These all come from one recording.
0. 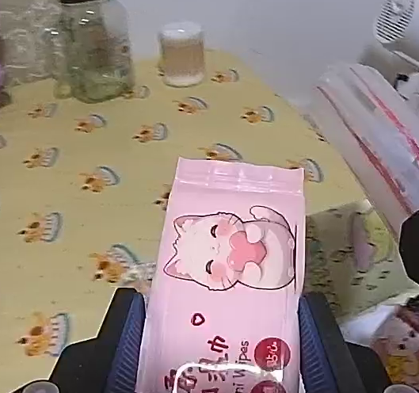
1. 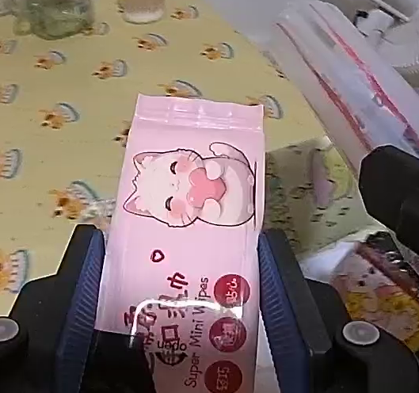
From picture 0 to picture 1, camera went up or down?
Down.
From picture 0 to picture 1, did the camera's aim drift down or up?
Down.
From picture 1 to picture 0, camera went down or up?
Up.
